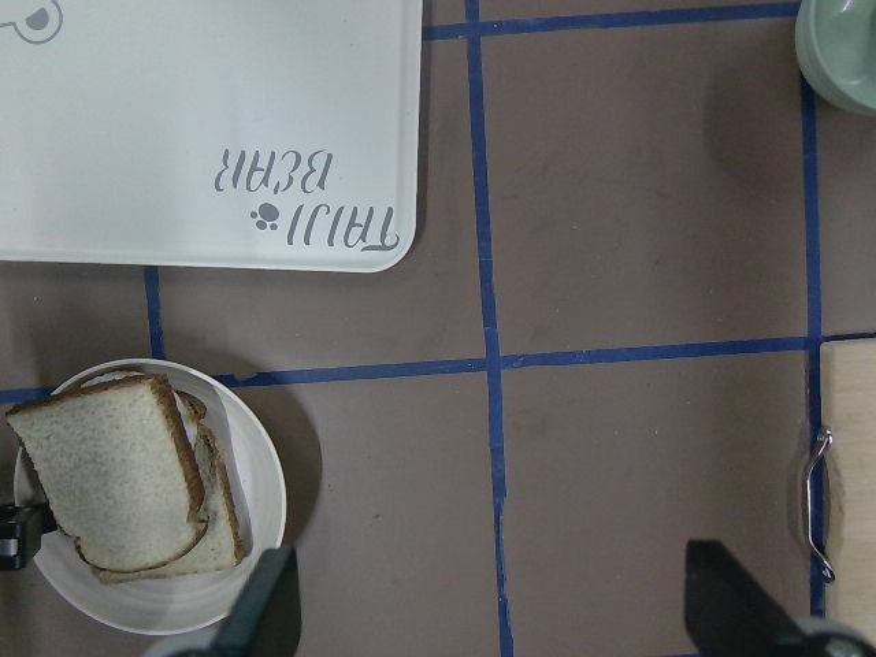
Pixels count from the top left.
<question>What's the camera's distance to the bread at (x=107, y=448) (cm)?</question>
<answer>In this image, the depth of the bread at (x=107, y=448) is roughly 42.8 centimeters.</answer>
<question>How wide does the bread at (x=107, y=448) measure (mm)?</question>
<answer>The width of the bread at (x=107, y=448) is 104 millimeters.</answer>
